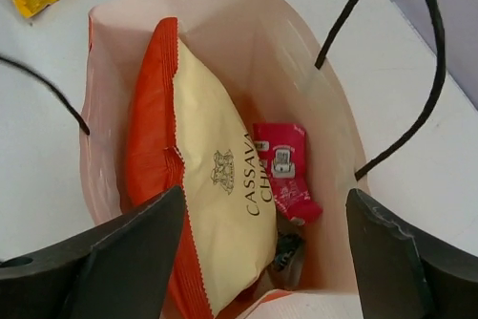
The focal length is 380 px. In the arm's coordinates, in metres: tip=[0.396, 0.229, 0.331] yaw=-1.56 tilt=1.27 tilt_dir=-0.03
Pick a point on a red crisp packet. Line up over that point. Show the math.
Red crisp packet: pixel (279, 140)
Where the gripper would land: (250, 240)
Gap right in the image ~ 0.023 m
Gap up in the image ~ 0.089 m
Image right, in the arm's axes = (cos(yaw), sin(yaw)) = (cos(-1.56), sin(-1.56)) = (0.011, -1.000)
Image up, in the arm's axes = (-sin(yaw), cos(yaw)) = (1.000, 0.011)
Move = gap right * image right + gap up * image up = 0.023 * (0.011, -1.000) + 0.089 * (1.000, 0.011) = (0.089, -0.022) m
New position = tip + move = (0.396, 0.229) + (0.089, -0.022) = (0.485, 0.207) m
Length of the move = sqrt(0.089**2 + (-0.022)**2) = 0.092 m
Lined up to begin with (within 0.02 m)? 0.092 >= 0.02, so no
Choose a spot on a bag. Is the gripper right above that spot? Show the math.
Bag: pixel (239, 26)
Where the gripper would land: (250, 240)
Gap right in the image ~ -0.015 m
Gap up in the image ~ 0.145 m
Image right, in the arm's axes = (cos(yaw), sin(yaw)) = (cos(-1.56), sin(-1.56)) = (0.011, -1.000)
Image up, in the arm's axes = (-sin(yaw), cos(yaw)) = (1.000, 0.011)
Move = gap right * image right + gap up * image up = -0.015 * (0.011, -1.000) + 0.145 * (1.000, 0.011) = (0.145, 0.017) m
New position = tip + move = (0.396, 0.229) + (0.145, 0.017) = (0.541, 0.246) m
Length of the move = sqrt(0.145**2 + 0.017**2) = 0.146 m
Lined up (within 0.02 m)? 0.146 >= 0.02, so no
